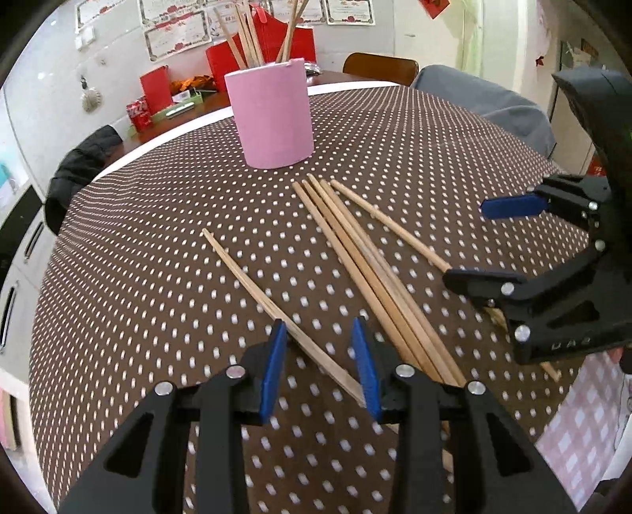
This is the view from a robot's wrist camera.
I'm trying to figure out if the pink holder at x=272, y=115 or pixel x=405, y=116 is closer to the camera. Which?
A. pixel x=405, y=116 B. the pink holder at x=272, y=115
B.
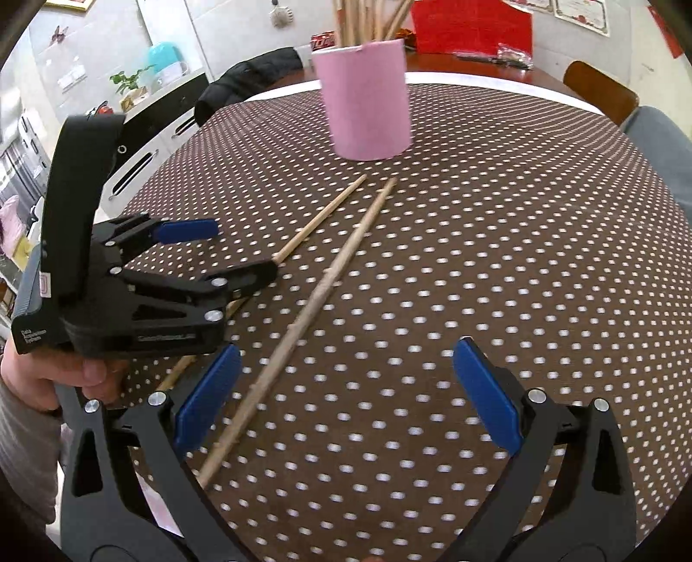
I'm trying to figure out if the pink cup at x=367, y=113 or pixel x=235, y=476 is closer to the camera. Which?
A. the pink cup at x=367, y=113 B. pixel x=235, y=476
B.
